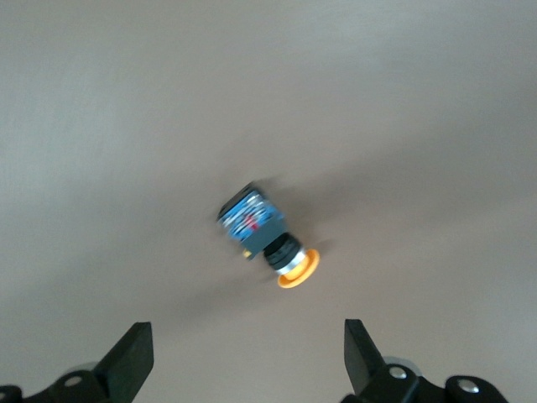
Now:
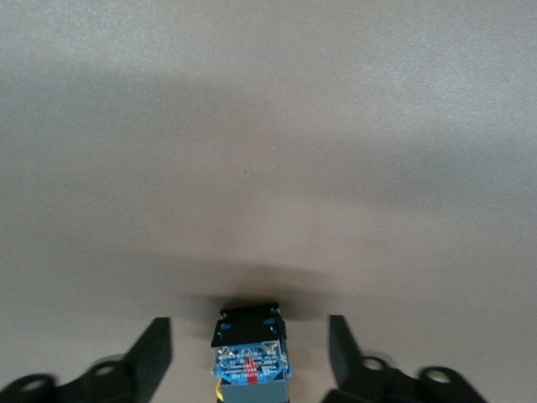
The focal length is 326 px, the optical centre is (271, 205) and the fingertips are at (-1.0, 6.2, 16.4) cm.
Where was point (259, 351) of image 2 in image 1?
[247, 205]
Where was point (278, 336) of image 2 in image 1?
[255, 189]
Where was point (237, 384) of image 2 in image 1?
[247, 236]
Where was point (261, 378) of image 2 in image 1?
[258, 223]
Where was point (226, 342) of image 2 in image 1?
[224, 213]
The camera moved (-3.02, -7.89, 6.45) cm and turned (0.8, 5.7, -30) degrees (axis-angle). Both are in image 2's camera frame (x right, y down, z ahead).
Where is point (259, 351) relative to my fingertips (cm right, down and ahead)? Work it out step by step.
Same point in image 1: (247, 205)
Lens distortion: small
With the camera's turn undone = (247, 205) rotated by (-0.8, -5.7, 30) degrees = (218, 189)
Parallax in y = 189 - 351 = -162 px
Pixels from centre = 189 - 205 = -16 px
Depth = (focal length × move down - pixels from centre × move ahead) / parallax = (326 × (-7.89) - (-16) × 6.45) / (-162) = (-2572.14 - (-103.2)) / (-162) = -2468.94 / (-162) = 15.2 cm
Right of the camera = (x - centre x) × depth / focal length = (259 - 271) × 15.2 / 326 = -0.6 cm
Down from the camera = (y - centre y) × depth / focal length = (351 - 205) × 15.2 / 326 = 6.8 cm
Offset = (right, down, depth) - fingertips = (-0.6, 6.8, 15.2) - (-1.0, 6.2, 16.4) = (0.4, 0.6, -1.2) cm
Between the fingers? yes
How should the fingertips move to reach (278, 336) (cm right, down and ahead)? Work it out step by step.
Same point in image 1: (255, 189)
Lens distortion: small
With the camera's turn undone = (255, 189) rotated by (-0.8, -5.7, 30) degrees = (233, 179)
Parallax in y = 179 - 336 = -157 px
Pixels from centre = 179 - 205 = -26 px
Depth = (focal length × move down - pixels from centre × move ahead) / parallax = (326 × (-7.89) - (-26) × 6.45) / (-157) = (-2572.14 - (-167.7)) / (-157) = -2404.44 / (-157) = 15.3 cm
Right of the camera = (x - centre x) × depth / focal length = (278 - 271) × 15.3 / 326 = 0.3 cm
Down from the camera = (y - centre y) × depth / focal length = (336 - 205) × 15.3 / 326 = 6.1 cm
Offset = (right, down, depth) - fingertips = (0.3, 6.1, 15.3) - (-1.0, 6.2, 16.4) = (1.3, -0.1, -1.1) cm
Between the fingers? yes
